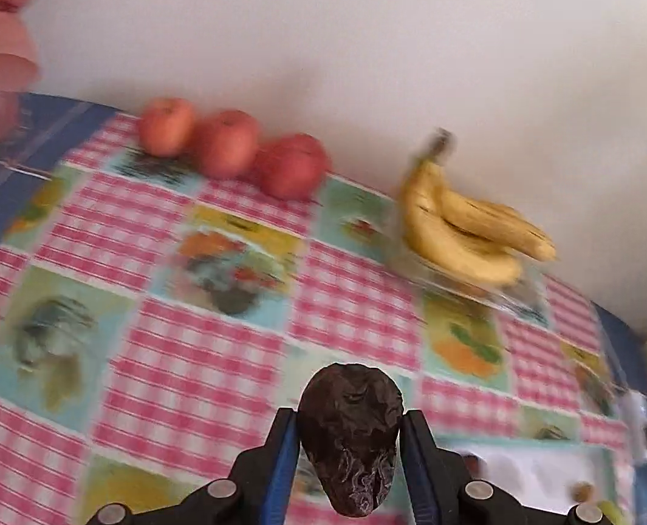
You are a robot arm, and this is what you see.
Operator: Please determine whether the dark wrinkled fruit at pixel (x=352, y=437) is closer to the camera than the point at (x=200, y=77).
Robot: Yes.
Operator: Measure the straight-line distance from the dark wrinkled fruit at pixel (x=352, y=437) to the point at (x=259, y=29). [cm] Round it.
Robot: 41
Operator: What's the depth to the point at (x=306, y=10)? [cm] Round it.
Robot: 34
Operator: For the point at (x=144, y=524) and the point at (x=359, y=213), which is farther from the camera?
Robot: point at (x=359, y=213)
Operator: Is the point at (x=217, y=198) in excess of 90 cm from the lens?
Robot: No.
